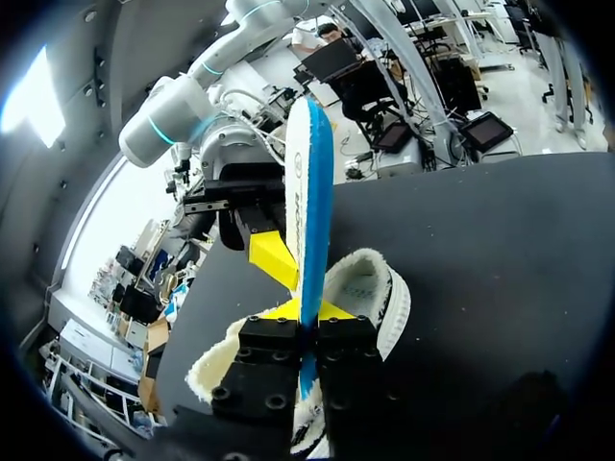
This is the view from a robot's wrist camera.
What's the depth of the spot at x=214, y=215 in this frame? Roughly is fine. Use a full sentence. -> Relative to the camera, the spot at x=214, y=215 sits at a depth of 45 inches.
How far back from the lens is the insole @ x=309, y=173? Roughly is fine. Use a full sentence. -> By my estimate, the insole @ x=309, y=173 is 3 inches from the camera.
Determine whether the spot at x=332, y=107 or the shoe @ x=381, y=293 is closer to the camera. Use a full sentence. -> Of the spot at x=332, y=107 and the shoe @ x=381, y=293, the camera is closer to the shoe @ x=381, y=293.
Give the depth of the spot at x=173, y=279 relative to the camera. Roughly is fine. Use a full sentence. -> The camera sees the spot at x=173, y=279 at a depth of 44 inches.
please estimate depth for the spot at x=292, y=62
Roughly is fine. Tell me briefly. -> The spot at x=292, y=62 is at a depth of 203 inches.
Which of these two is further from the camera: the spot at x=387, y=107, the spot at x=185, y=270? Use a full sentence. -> Comparing the spot at x=185, y=270 and the spot at x=387, y=107, the more distant object is the spot at x=387, y=107.
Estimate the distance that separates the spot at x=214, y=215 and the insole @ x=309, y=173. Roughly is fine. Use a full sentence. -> The distance separating the spot at x=214, y=215 and the insole @ x=309, y=173 is roughly 48 inches.
